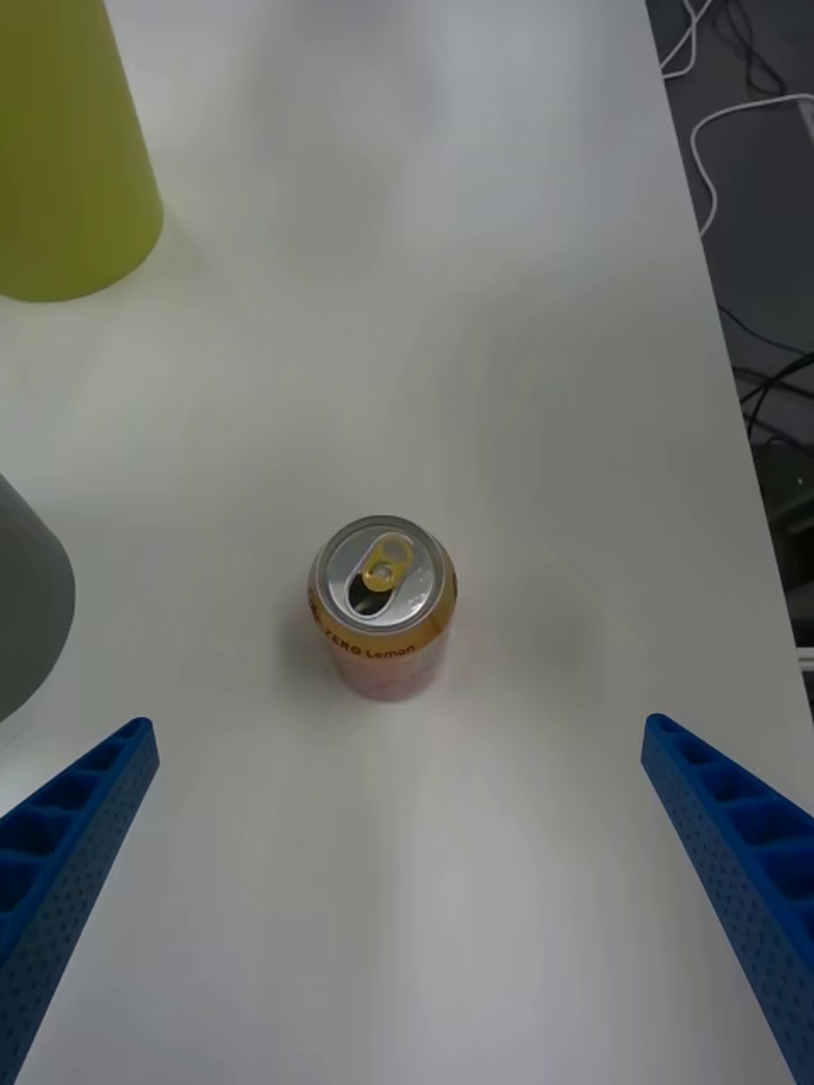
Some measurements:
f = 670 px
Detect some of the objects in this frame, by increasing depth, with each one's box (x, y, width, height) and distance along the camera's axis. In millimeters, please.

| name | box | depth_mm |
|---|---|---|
| soda can | [309, 517, 149, 183] | 280 |
| yellow-green cylinder | [0, 0, 163, 300] | 455 |
| black cable | [711, 0, 78, 98] | 1937 |

